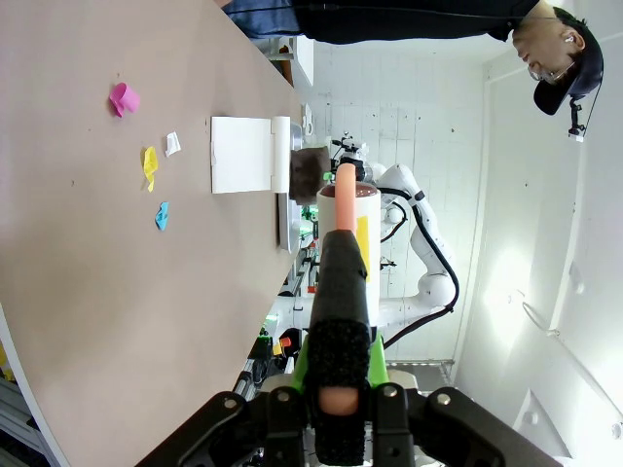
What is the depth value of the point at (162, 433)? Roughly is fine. About 31 centimetres.
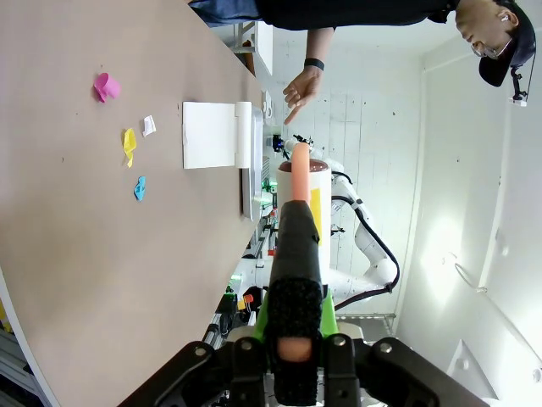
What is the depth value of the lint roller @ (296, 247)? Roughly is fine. About 12 centimetres.
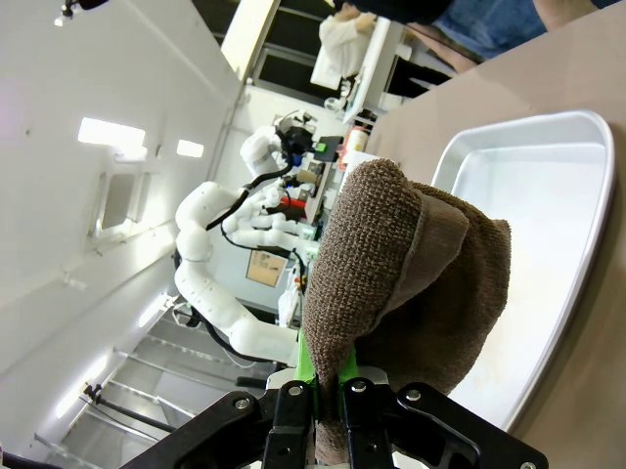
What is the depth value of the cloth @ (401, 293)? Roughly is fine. About 11 centimetres.
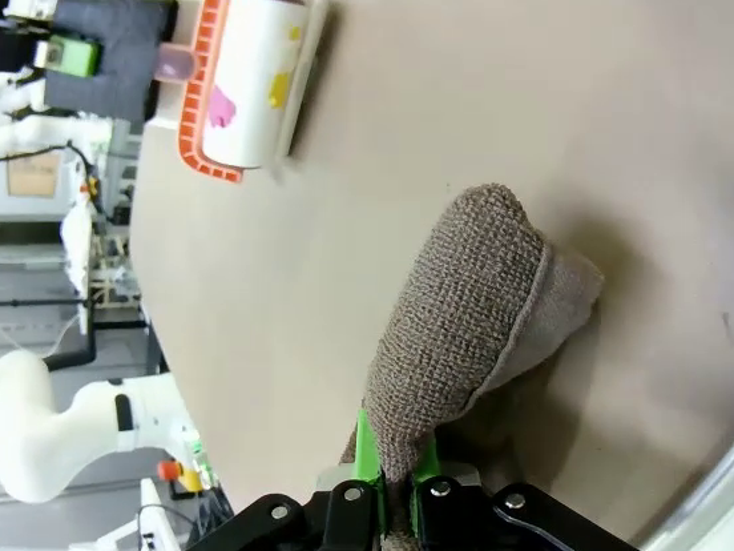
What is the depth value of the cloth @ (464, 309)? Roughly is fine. About 11 centimetres.
